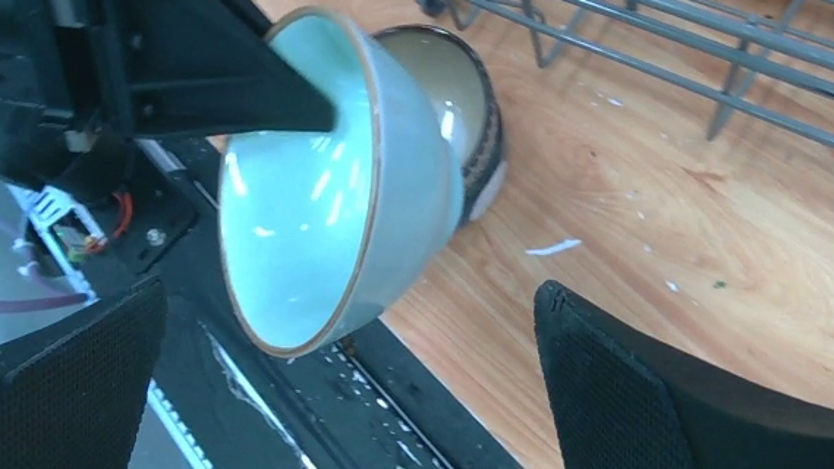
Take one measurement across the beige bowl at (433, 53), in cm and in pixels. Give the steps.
Actual size ≈ 10.9 cm
Opposite edges: (417, 24), (495, 197)
Size in the image = √((495 - 417)² + (197 - 24)²) = 190 px
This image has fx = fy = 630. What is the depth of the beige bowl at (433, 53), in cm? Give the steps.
Depth = focal length · actual size / size in the image = 630 · 10.9 / 190 = 36.1 cm
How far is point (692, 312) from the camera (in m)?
0.361
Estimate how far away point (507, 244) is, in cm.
40.9
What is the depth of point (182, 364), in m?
0.454
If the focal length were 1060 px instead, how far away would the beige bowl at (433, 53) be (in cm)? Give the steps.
Depth = focal length · actual size / size in the image = 1060 · 10.9 / 190 = 60.8 cm
